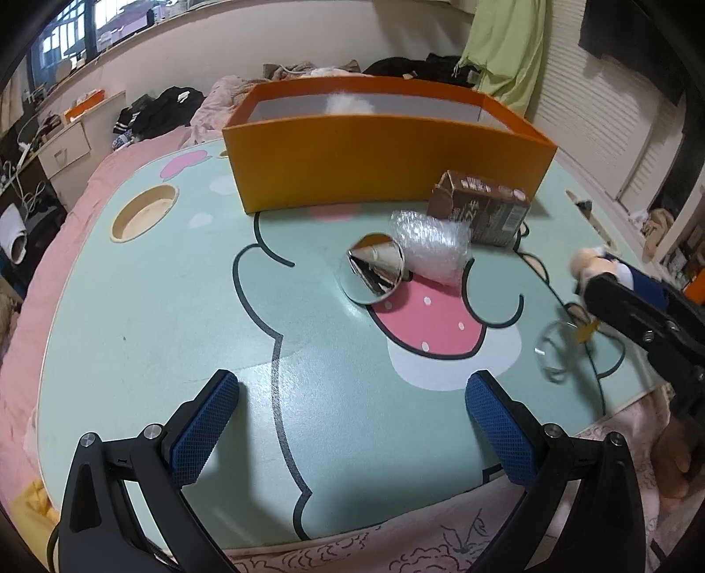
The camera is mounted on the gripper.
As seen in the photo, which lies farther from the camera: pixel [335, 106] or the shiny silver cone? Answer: pixel [335, 106]
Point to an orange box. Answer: [388, 146]
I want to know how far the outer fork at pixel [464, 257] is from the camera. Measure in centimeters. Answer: Not in the image.
